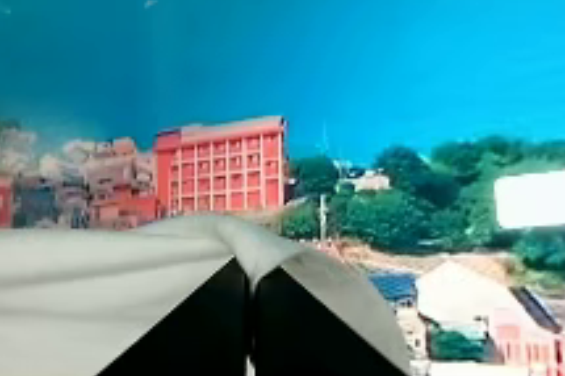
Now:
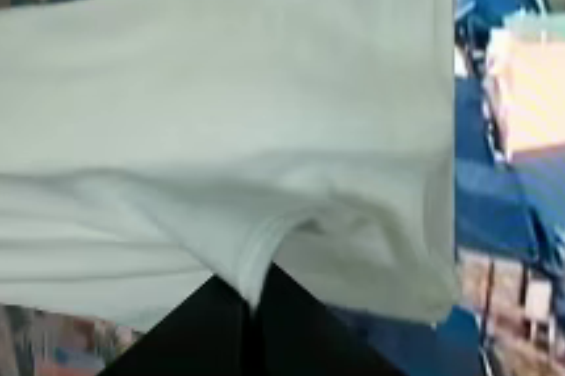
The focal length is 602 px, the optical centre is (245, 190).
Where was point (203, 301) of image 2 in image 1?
on the gripper
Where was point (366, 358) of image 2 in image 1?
on the gripper
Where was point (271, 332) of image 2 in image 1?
on the gripper
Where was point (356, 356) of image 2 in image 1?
on the gripper
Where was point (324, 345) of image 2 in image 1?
on the gripper
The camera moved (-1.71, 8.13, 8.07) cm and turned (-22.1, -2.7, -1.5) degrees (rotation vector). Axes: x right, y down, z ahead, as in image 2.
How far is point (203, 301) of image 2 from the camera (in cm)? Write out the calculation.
Match in image 1: it moves with the camera, so can't triangulate
Estimated depth ~ 13.4 cm
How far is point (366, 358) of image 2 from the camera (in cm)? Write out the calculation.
Match in image 1: it moves with the camera, so can't triangulate
Estimated depth ~ 10.0 cm
